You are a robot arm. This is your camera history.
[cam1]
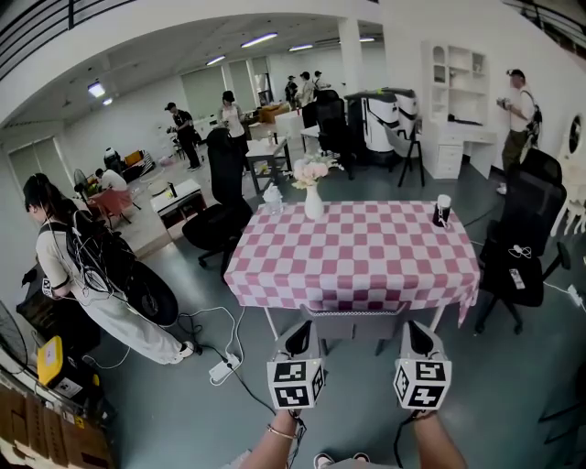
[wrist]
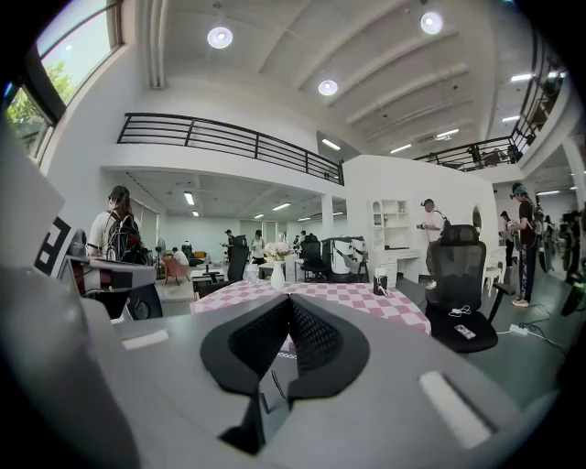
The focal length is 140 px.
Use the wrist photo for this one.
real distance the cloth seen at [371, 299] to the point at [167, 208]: 23ft.
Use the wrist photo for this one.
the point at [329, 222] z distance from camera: 13ft.
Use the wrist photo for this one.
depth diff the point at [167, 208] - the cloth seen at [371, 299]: 13ft.
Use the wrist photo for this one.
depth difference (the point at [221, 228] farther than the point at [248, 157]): 10ft.
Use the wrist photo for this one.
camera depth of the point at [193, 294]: 8ft.
